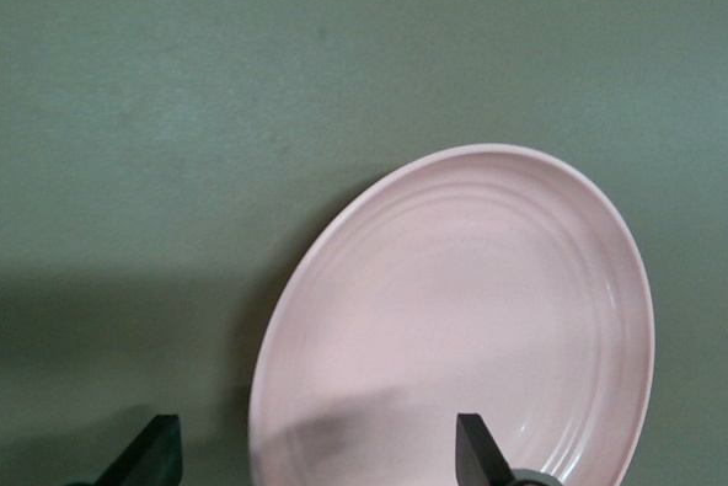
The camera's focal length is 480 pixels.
Work out how much the end effector should move sideways and vertically to point at the pink plate near (477,283). Use a full sentence.

To line the gripper up with the pink plate near (477,283), it should move 68 millimeters right and 40 millimeters up.

How far in the gripper's pointing direction does the pink plate near (477,283) lie beyond the fingertips? Use a full sentence.

Only counting the approach direction, the pink plate near (477,283) is forward of the fingertip plane by 54 millimeters.

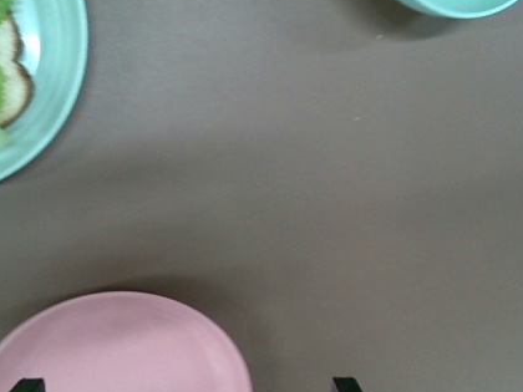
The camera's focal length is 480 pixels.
Work out how much the end effector should move sideways and vertically to point at the plate near (148,390). Use a full sentence.

To line the gripper up with the plate near (148,390), it should move 45 millimeters left and 97 millimeters down.

How far in the gripper's pointing direction does the plate near (148,390) lie beyond the fingertips? Use a full sentence.

Only counting the approach direction, the plate near (148,390) is forward of the fingertip plane by 197 millimeters.

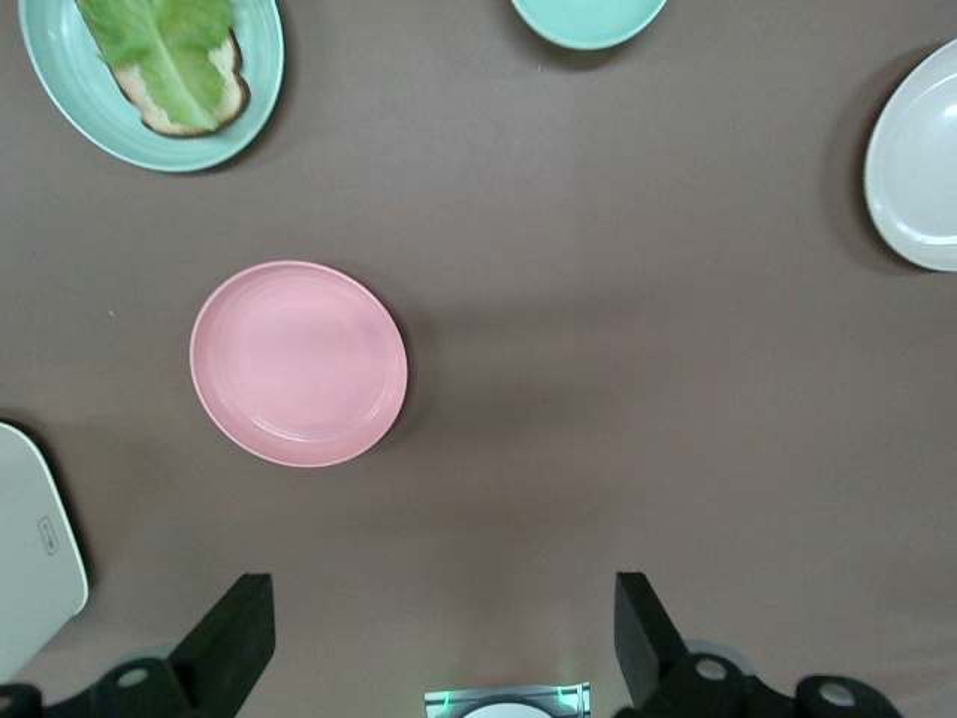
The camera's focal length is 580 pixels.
Work out how much the end effector should move sideways and vertically to point at the blue plate near (573,23). Use a full sentence.

To line the gripper up with the blue plate near (573,23), it should move 81 millimeters right and 306 millimeters up.

How far in the gripper's pointing direction does the blue plate near (573,23) lie beyond the fingertips? Use a full sentence.

Only counting the approach direction, the blue plate near (573,23) is forward of the fingertip plane by 319 millimeters.

